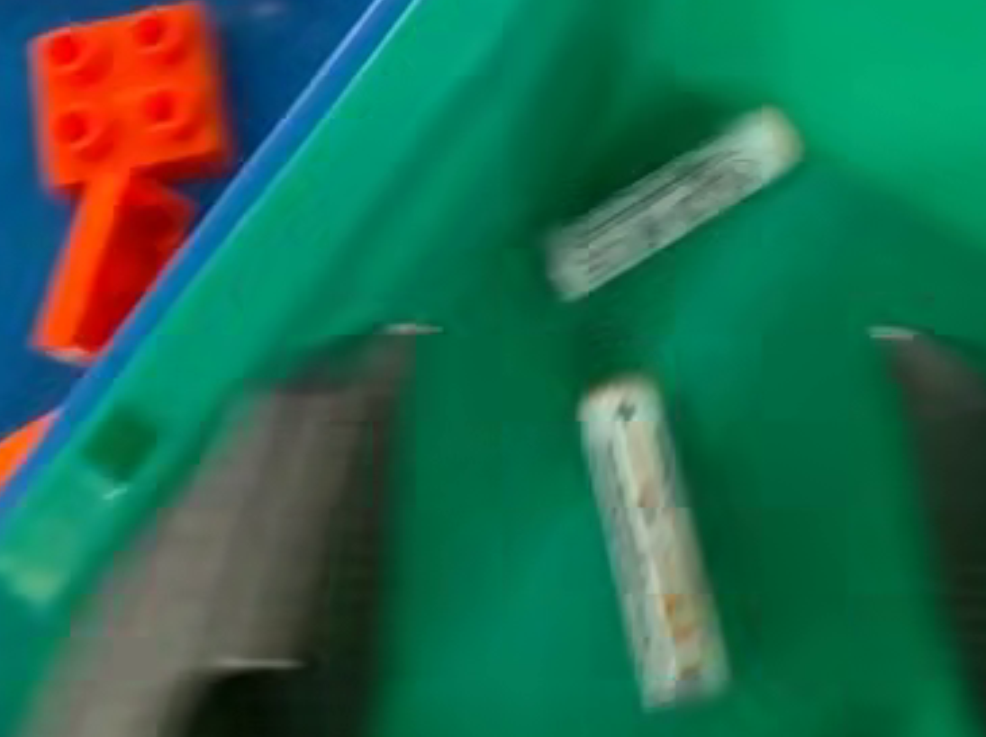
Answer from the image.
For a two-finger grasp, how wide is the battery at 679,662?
1.5 centimetres

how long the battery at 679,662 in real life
5.4 centimetres

